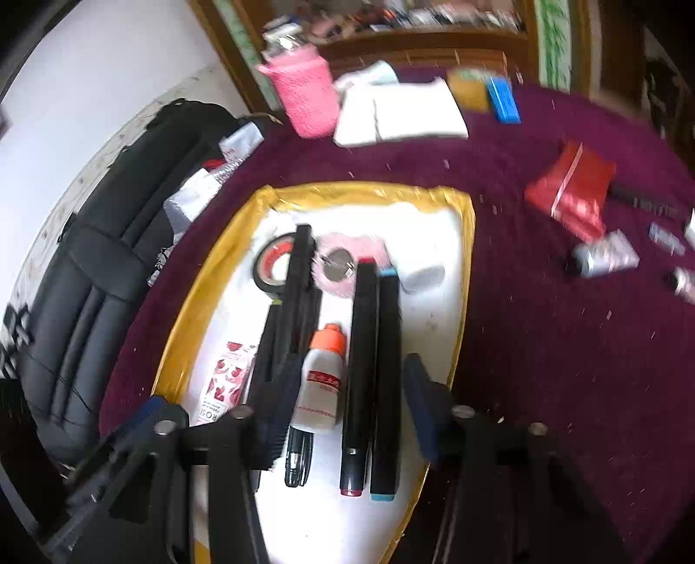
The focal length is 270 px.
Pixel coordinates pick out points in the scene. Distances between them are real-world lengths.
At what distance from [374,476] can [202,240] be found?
1.021 ft

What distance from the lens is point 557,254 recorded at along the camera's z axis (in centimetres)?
16.7

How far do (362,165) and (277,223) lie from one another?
0.406 ft

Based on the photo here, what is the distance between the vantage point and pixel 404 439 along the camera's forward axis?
133 millimetres

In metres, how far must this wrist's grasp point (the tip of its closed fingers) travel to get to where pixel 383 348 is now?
0.028

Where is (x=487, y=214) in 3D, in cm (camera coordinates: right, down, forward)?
(12.1, -6.9, 20.3)

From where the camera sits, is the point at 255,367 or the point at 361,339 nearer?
the point at 361,339

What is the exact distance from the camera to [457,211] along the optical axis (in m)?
0.164

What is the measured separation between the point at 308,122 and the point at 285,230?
0.215 meters

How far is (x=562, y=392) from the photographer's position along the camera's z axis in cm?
12.2

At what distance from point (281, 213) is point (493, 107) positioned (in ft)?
1.113

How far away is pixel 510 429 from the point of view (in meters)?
0.067

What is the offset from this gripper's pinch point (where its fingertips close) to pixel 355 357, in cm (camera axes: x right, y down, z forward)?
(0.2, -0.1, 1.7)

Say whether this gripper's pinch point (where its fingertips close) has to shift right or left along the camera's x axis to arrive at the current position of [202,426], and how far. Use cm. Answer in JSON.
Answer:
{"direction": "left", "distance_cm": 5.0}

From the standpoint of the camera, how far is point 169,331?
23.8cm

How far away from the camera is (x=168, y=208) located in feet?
2.651

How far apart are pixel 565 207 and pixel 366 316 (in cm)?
20.0

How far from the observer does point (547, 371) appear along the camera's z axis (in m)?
0.132

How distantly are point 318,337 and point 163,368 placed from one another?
0.406 ft

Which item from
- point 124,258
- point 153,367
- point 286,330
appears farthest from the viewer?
point 124,258

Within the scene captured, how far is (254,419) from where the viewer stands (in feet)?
0.248

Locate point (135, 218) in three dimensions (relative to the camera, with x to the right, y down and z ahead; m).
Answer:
(-0.845, -0.298, 0.777)

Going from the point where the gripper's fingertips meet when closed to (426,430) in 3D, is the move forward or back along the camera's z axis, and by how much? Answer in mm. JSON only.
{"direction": "back", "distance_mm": 52}

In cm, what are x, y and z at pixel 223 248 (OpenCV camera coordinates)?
(-10.4, -3.7, 20.3)

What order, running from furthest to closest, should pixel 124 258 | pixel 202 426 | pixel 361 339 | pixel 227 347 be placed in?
pixel 124 258
pixel 227 347
pixel 361 339
pixel 202 426

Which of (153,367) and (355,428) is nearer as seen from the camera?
(355,428)
